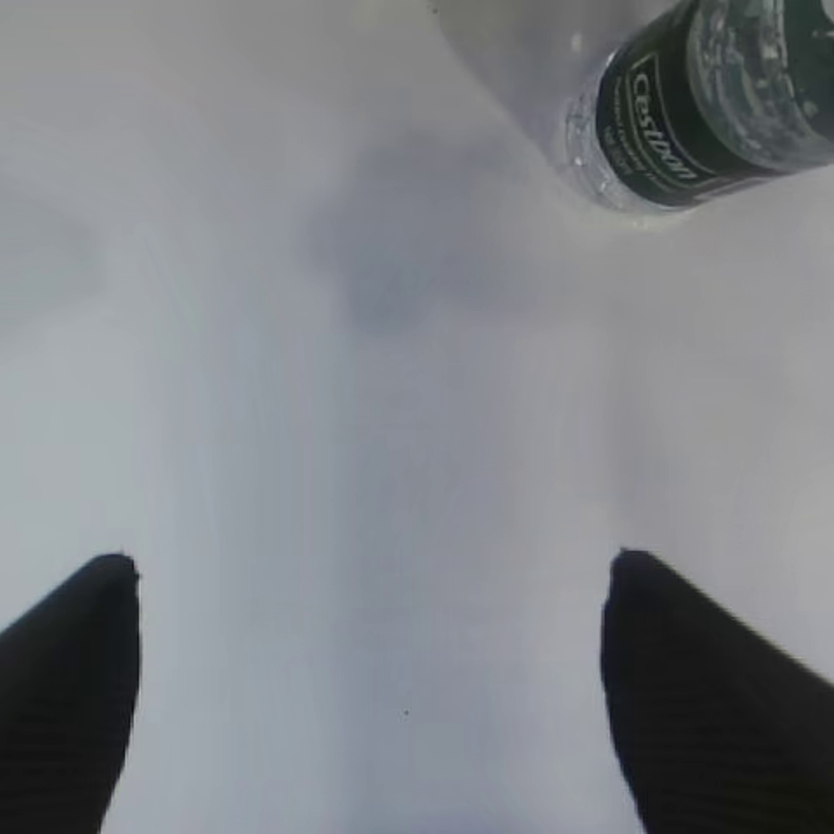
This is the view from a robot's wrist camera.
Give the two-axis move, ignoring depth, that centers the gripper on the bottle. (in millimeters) 92 right, 64 up
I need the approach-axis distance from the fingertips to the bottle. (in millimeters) 129
